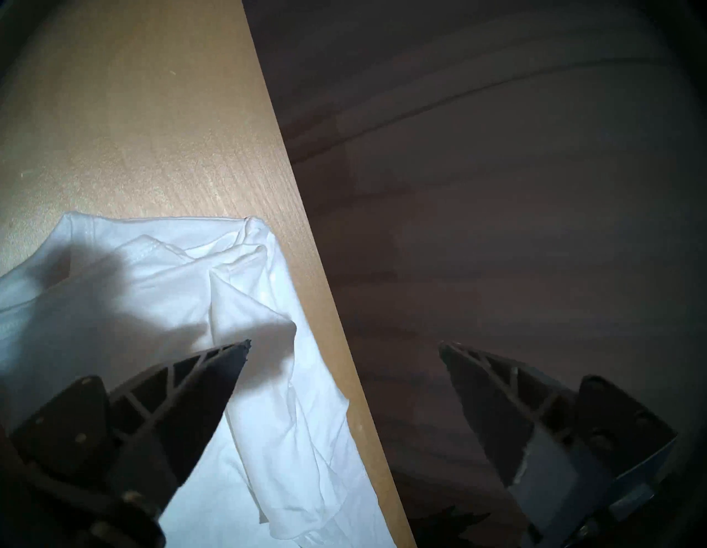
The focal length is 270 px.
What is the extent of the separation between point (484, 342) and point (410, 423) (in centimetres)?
54.0

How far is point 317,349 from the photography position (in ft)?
0.81

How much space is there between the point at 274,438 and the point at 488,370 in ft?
0.61

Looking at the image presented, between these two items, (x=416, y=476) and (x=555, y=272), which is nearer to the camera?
(x=555, y=272)

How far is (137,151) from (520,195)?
673mm

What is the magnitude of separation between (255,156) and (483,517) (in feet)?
4.85

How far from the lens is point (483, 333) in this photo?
73.6 cm

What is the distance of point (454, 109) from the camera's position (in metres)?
0.58

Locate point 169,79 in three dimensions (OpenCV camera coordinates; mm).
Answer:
(-125, -134, 156)

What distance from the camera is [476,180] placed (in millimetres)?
609

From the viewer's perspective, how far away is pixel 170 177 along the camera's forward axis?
0.16 meters

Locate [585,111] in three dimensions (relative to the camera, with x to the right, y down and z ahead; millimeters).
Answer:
(480, -327, 433)

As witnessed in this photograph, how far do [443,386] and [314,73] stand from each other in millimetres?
1072

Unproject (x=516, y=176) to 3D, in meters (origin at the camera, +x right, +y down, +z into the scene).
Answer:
(0.371, -0.213, 0.558)

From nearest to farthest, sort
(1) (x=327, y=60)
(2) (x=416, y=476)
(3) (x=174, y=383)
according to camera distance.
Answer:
(3) (x=174, y=383), (1) (x=327, y=60), (2) (x=416, y=476)

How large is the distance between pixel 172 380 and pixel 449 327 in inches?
31.92

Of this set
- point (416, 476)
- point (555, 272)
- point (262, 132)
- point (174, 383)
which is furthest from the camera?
point (416, 476)

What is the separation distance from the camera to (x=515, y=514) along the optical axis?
3.015 ft

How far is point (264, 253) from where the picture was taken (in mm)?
206

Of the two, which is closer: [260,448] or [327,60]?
[260,448]

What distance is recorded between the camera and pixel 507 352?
713 millimetres

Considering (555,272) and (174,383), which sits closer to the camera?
(174,383)

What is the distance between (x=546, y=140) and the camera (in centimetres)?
49.9
